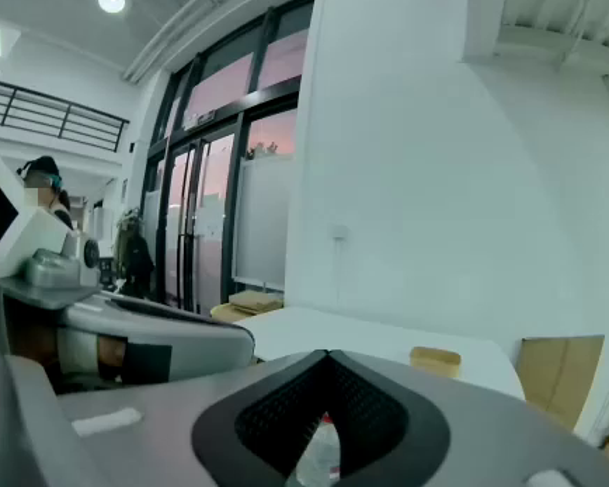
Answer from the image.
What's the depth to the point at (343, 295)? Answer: The point at (343, 295) sits about 1230 mm away.
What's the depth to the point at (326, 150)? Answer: The point at (326, 150) sits about 1310 mm away.
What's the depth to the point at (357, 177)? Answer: The point at (357, 177) sits about 1205 mm away.
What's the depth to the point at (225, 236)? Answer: The point at (225, 236) sits about 2138 mm away.
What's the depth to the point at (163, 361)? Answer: The point at (163, 361) sits about 75 mm away.
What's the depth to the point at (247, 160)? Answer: The point at (247, 160) sits about 2151 mm away.
